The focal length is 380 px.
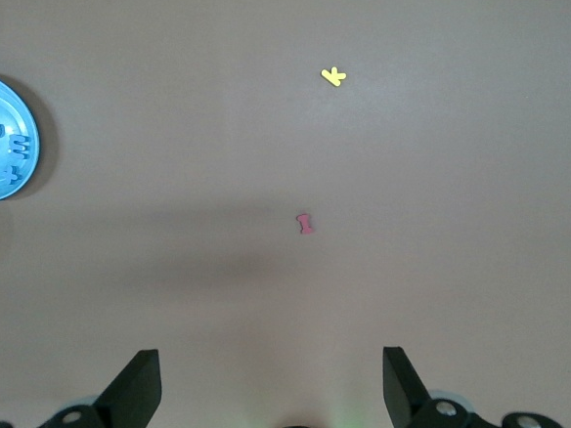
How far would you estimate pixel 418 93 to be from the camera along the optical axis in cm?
57.9

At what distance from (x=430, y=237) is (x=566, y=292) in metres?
0.263

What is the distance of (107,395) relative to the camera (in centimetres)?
11.6

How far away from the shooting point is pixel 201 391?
689 millimetres

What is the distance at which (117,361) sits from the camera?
2.239 feet

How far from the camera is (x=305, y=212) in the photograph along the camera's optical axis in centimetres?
62.0

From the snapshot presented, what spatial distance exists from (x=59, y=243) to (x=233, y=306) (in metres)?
0.312

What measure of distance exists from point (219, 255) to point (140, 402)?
0.512 metres

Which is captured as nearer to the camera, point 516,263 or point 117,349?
point 516,263

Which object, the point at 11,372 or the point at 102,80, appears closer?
the point at 102,80

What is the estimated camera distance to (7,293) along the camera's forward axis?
664mm

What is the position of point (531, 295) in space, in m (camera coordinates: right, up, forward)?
(0.426, -0.142, 0.637)

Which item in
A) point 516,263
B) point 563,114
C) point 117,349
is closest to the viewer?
point 563,114

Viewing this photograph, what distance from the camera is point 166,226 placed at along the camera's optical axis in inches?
24.88

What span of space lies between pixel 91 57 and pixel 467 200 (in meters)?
0.635

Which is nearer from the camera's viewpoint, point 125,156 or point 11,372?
point 125,156

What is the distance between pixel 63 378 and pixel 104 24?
61.2 cm

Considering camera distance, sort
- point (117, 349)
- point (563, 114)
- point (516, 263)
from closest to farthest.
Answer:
1. point (563, 114)
2. point (516, 263)
3. point (117, 349)

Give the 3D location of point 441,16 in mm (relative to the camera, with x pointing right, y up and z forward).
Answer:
(233, 296, 557)

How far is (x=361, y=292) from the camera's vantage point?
64.4 cm

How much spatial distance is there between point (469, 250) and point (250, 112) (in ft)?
1.399

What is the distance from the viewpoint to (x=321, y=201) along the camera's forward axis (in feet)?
2.022

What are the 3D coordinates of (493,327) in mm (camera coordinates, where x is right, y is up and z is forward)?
(366, -201, 650)
